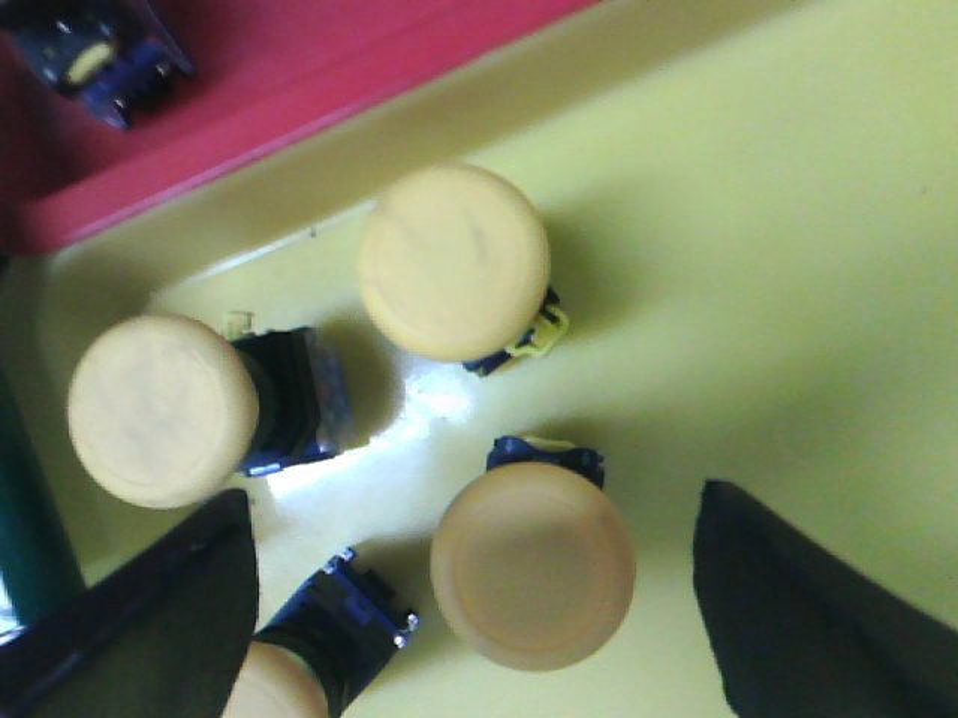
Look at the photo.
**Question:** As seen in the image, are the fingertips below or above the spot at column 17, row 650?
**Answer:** above

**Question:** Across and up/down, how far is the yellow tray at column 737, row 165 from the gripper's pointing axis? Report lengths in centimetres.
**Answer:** right 7.1 cm, then up 4.4 cm

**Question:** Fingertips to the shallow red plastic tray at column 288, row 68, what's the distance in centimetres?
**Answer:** 17.1 cm

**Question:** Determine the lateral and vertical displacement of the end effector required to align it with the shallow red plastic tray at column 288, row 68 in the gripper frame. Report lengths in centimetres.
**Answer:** left 6.1 cm, then up 7.0 cm

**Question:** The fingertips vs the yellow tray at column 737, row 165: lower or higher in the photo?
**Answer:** lower

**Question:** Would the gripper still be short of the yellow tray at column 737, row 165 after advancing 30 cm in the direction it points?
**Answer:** no

